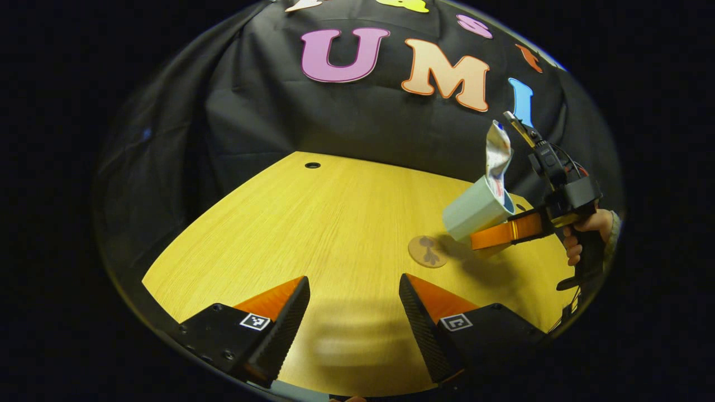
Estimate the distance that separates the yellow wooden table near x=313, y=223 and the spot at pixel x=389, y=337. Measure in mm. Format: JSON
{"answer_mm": 257}
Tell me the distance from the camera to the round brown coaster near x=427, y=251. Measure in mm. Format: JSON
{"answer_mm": 300}
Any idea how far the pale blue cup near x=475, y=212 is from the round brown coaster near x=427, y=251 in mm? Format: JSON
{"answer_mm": 128}
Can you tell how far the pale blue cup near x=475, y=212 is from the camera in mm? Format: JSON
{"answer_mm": 213}
